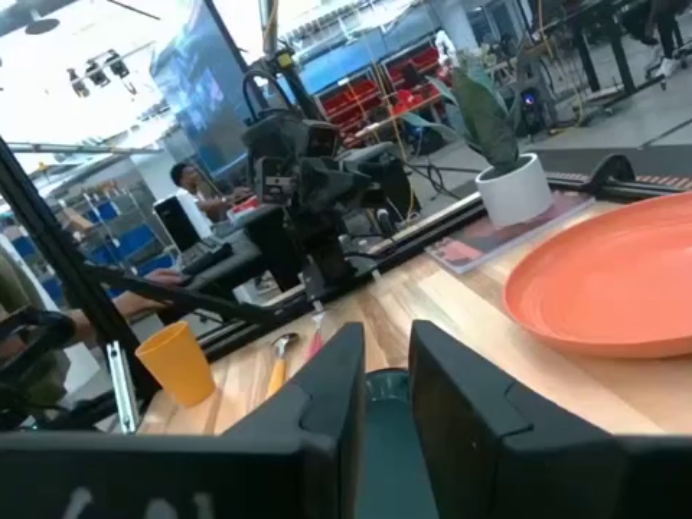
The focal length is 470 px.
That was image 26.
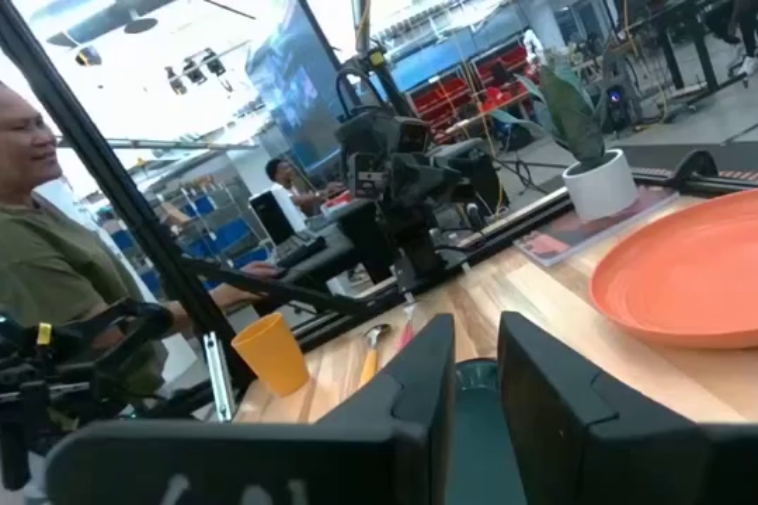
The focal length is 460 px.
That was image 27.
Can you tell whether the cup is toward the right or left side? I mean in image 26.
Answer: Left
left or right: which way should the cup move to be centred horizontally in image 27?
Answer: Right
